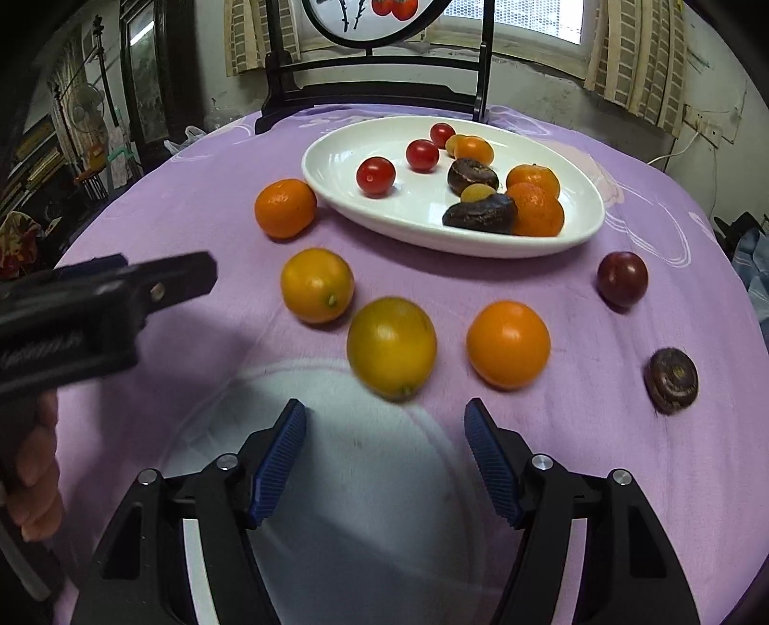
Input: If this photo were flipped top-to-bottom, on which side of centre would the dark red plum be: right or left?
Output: right
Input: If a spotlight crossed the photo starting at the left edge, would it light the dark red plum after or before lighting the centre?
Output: after
